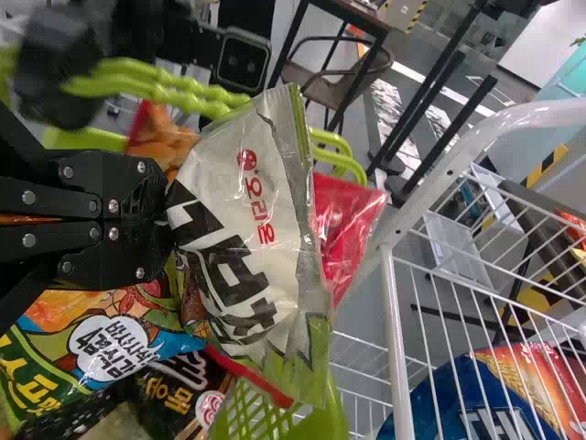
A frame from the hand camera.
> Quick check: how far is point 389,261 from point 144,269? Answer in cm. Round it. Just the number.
24
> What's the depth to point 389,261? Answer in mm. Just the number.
337
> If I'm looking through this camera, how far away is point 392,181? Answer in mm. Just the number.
2272
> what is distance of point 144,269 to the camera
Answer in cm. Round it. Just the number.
14
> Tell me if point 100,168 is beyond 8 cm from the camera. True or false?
true
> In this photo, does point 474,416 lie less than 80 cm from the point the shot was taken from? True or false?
true
